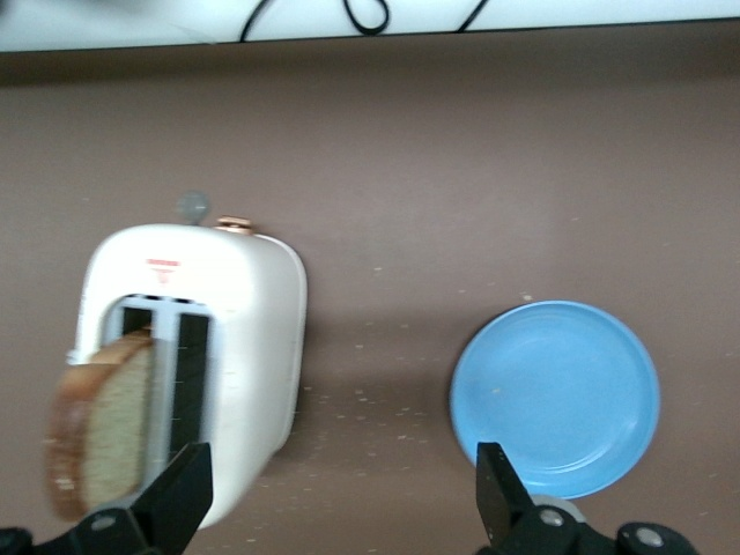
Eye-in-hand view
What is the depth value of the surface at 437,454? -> approx. 46.8 centimetres
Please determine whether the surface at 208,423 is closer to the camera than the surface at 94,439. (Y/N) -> N
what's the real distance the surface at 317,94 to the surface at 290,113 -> approx. 3.4 centimetres
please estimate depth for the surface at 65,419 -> approx. 24.3 centimetres
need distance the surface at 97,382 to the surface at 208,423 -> approx. 8.1 centimetres
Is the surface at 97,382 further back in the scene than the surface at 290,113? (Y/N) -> N
